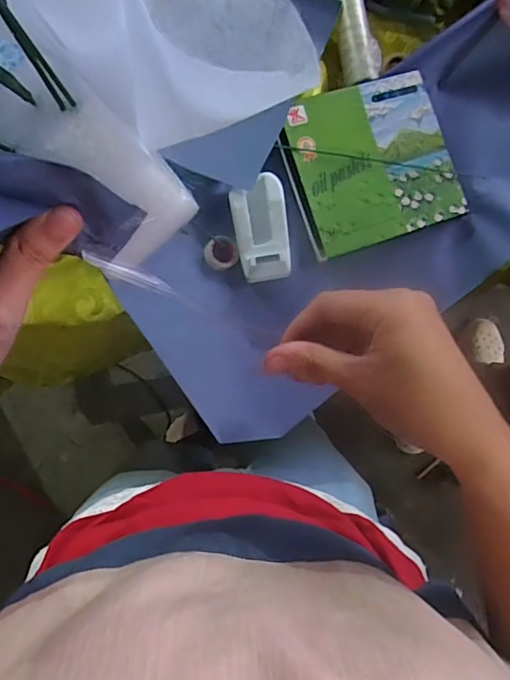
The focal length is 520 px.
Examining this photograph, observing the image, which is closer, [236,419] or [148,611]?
[148,611]

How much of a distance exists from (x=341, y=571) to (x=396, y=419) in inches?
3.74

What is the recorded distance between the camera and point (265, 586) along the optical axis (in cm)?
26.8

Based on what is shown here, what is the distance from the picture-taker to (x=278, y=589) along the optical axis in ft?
0.87

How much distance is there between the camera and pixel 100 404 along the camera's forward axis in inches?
48.45

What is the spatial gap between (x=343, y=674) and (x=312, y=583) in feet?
0.24

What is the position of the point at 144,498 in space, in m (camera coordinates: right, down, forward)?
(-0.095, 0.137, 0.452)

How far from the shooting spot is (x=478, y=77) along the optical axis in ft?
1.95

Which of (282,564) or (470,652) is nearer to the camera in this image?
(470,652)

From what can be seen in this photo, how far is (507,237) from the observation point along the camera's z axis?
581 mm

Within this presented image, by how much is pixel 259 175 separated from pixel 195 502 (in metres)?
0.31

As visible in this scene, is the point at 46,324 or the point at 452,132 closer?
the point at 46,324

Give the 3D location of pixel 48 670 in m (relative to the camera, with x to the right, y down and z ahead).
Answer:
(-0.077, 0.123, 0.194)

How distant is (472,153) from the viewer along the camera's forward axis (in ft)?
1.97

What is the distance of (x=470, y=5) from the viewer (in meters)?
0.58

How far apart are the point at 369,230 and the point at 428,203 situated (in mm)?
74

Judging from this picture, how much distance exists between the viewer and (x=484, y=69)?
0.59 metres

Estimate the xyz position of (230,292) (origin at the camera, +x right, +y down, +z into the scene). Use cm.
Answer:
(-2.5, -5.0, 54.3)

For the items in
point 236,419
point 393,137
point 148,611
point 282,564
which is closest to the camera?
point 148,611

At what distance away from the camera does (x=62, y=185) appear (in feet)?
0.68

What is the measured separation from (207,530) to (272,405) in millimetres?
211

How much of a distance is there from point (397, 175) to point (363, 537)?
14.62 inches

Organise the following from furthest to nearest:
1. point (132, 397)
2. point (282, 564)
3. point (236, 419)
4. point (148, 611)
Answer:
point (132, 397), point (236, 419), point (282, 564), point (148, 611)
